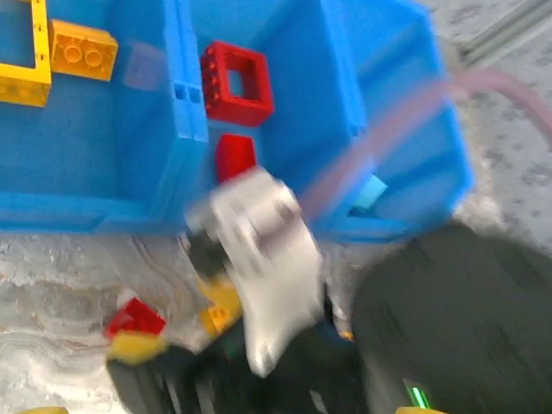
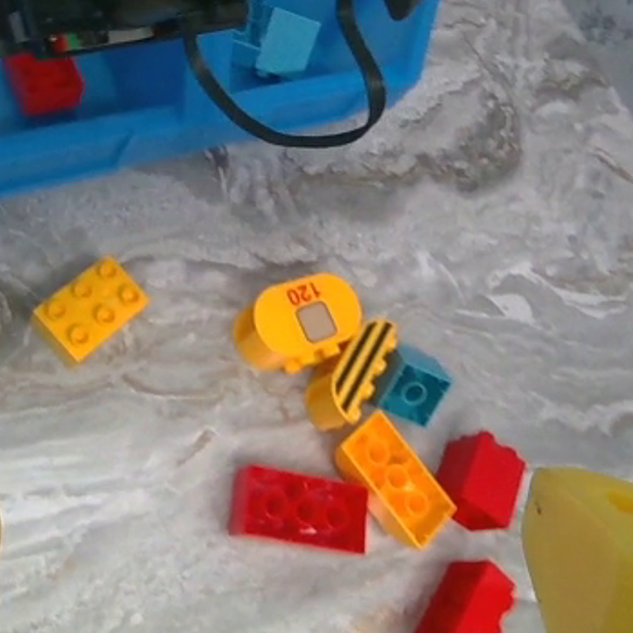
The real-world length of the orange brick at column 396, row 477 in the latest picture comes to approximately 6.5 cm.
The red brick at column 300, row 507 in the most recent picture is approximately 3.2 cm in width.
